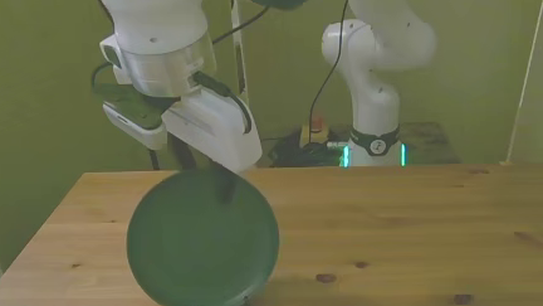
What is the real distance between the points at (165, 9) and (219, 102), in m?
0.093
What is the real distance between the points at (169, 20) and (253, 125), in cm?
12.1
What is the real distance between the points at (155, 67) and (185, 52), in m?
0.031
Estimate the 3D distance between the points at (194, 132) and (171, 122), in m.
0.042
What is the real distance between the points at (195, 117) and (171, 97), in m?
0.030
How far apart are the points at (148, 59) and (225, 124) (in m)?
0.088
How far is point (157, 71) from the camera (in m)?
0.449
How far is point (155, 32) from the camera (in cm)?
42.4
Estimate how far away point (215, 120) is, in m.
0.462
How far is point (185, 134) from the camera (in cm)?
53.0
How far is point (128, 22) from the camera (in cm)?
41.9
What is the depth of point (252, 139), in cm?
48.8
